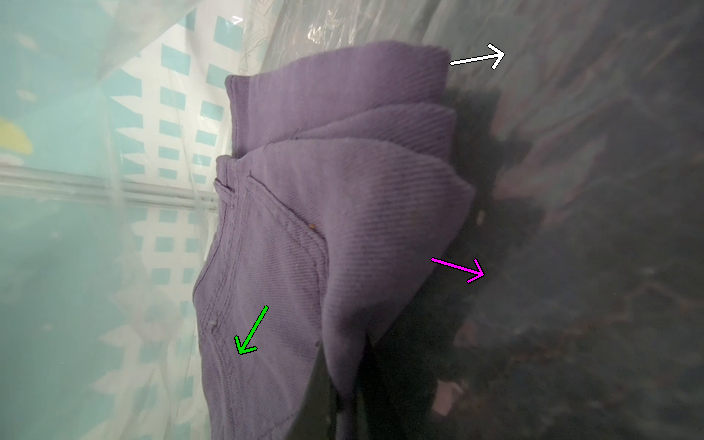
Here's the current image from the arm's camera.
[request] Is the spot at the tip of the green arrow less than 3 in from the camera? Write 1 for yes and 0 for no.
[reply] 0
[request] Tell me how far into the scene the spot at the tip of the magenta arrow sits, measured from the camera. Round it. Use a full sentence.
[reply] The spot at the tip of the magenta arrow is at a depth of 3 in.
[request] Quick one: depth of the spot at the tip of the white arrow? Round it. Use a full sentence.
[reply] The z-distance from the camera to the spot at the tip of the white arrow is 3 in.
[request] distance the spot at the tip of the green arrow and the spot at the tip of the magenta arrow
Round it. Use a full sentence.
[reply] The segment joining the spot at the tip of the green arrow and the spot at the tip of the magenta arrow has a length of 6 in.
